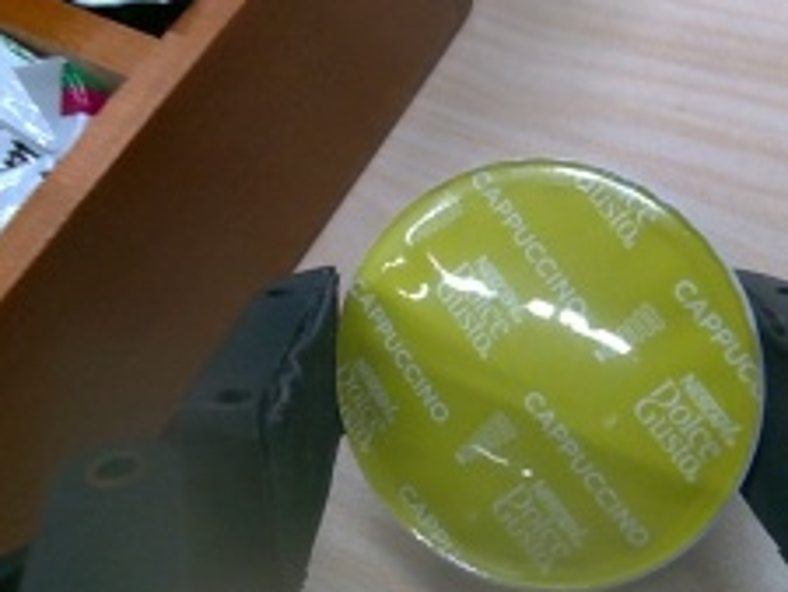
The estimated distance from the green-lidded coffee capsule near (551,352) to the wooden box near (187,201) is 0.061 m.
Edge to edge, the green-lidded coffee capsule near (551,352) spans 0.048 m.
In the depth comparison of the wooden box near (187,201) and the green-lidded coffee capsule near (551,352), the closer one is the green-lidded coffee capsule.
